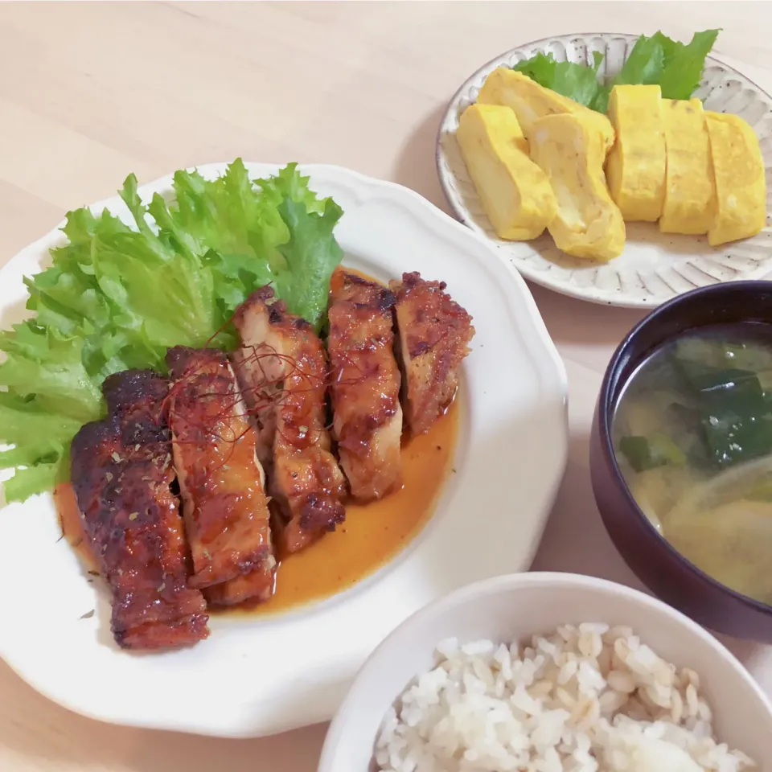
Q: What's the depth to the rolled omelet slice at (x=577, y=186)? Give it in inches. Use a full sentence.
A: The rolled omelet slice at (x=577, y=186) lies at roughly 18.0 inches from the camera.
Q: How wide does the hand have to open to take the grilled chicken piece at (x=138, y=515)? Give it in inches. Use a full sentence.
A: The width across the grilled chicken piece at (x=138, y=515) works out to 1.3 inches.
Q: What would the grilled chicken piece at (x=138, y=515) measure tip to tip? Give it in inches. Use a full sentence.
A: The overall length of the grilled chicken piece at (x=138, y=515) works out to 3.8 inches.
